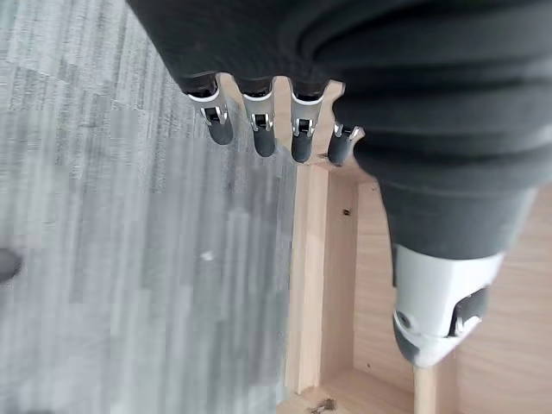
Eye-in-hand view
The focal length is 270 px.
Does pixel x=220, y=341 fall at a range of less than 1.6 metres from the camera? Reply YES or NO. YES
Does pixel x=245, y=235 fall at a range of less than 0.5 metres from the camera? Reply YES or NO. NO
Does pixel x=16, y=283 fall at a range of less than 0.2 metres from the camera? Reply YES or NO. NO
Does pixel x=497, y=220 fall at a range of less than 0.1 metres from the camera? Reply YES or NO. YES
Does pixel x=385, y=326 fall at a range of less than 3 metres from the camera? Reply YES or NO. YES
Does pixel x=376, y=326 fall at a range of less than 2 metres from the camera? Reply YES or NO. YES
